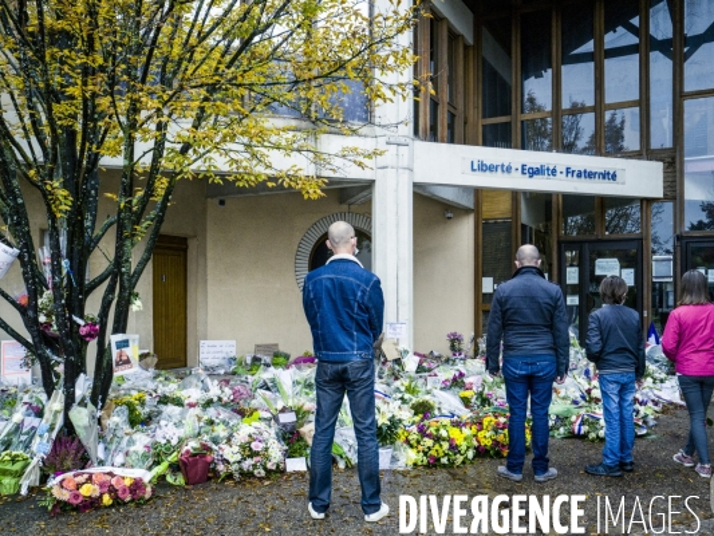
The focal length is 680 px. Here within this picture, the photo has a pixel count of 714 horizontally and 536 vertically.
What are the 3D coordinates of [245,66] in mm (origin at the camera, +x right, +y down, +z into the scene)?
(-842, -1525, 5131)

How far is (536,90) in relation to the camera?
39.7 ft

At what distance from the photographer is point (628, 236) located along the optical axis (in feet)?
37.1

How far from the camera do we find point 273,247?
432 inches

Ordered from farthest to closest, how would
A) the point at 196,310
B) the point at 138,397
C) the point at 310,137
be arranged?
1. the point at 196,310
2. the point at 310,137
3. the point at 138,397

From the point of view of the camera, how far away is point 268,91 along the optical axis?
5309 mm

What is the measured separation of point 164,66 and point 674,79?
9.20 meters

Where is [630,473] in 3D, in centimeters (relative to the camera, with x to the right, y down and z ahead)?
(192, 145, 482)

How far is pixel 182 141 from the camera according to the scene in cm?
484

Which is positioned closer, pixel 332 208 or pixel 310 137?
pixel 310 137

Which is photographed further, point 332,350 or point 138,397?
point 138,397

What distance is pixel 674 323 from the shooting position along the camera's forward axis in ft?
15.7

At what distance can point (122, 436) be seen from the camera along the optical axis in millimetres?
4847

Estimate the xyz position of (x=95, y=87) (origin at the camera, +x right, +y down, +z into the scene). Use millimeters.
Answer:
(-1721, -1187, 4452)

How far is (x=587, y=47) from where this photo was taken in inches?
466

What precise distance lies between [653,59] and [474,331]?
5.40 metres

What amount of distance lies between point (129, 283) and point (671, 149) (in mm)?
9343

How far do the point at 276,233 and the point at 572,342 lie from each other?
487 cm

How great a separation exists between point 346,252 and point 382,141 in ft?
17.4

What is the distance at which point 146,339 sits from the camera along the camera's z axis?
31.5 feet

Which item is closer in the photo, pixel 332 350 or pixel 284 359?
pixel 332 350

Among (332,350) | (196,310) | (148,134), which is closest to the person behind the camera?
(332,350)

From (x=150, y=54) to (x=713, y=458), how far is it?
5093 millimetres
